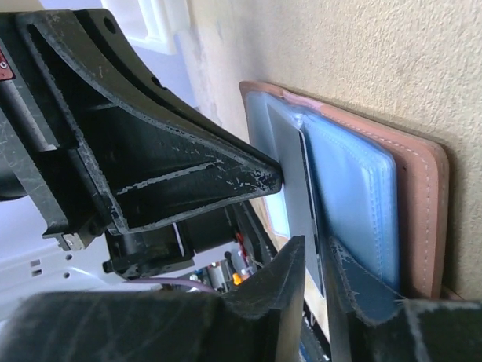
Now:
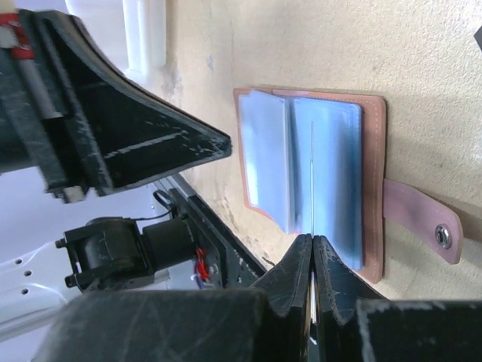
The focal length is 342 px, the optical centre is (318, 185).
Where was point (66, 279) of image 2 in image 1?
[103, 264]
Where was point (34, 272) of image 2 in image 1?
[74, 256]
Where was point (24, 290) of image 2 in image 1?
[66, 274]
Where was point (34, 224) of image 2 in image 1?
hidden
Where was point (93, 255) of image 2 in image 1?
[130, 241]
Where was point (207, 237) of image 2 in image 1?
[243, 225]
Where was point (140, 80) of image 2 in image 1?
[161, 49]
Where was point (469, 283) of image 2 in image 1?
out of view
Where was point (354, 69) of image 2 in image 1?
[368, 67]
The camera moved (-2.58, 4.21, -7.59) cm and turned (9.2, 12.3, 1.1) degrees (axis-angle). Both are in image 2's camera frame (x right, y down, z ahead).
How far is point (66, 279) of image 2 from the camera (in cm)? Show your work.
Same point in image 1: (103, 264)
Lens distortion: small
With the camera's turn undone = (103, 264) rotated by (-9.2, -12.3, -1.1) degrees = (-34, 353)
Disparity in x = -34 - 66 = -100 px
Pixels from centre = -34 - 318 = -352 px
Depth = (focal length * move right - pixels from centre * move ahead) / disparity = (342 * (-2.58) - (-352) * (-7.59)) / (-100) = (-882.36 - 2671.68) / (-100) = -3554.04 / (-100) = 35.5 cm
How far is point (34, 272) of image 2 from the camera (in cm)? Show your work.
Same point in image 1: (74, 256)
Lens distortion: small
With the camera's turn undone = (74, 256) rotated by (-9.2, -12.3, -1.1) degrees = (-77, 346)
Disparity in x = -77 - 34 = -111 px
Pixels from centre = -77 - 318 = -395 px
Depth = (focal length * move right - pixels from centre * move ahead) / disparity = (342 * (-2.58) - (-395) * (-7.59)) / (-111) = (-882.36 - 2998.05) / (-111) = -3880.41 / (-111) = 35.0 cm
